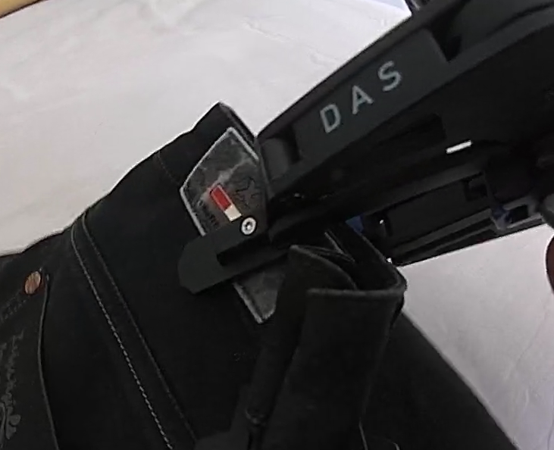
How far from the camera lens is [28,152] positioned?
15.79 inches

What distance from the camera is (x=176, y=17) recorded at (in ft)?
2.13

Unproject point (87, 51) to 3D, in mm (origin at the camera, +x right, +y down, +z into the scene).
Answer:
(-262, -245, 580)

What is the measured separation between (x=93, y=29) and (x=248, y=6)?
24.5cm

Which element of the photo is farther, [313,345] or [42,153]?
[42,153]

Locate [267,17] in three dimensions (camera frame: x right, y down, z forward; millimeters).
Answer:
(-16, -291, 610)

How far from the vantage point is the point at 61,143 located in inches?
15.97

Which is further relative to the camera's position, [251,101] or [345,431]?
[251,101]

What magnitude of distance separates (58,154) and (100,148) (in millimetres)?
43

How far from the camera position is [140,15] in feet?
2.22

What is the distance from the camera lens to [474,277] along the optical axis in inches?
11.10

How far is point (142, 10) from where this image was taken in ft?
2.30

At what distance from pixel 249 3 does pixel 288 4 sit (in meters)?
0.06

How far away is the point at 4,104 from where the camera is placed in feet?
1.60

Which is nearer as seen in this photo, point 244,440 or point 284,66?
point 244,440

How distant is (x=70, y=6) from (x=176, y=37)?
416 millimetres

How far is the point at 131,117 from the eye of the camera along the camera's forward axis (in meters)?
0.43
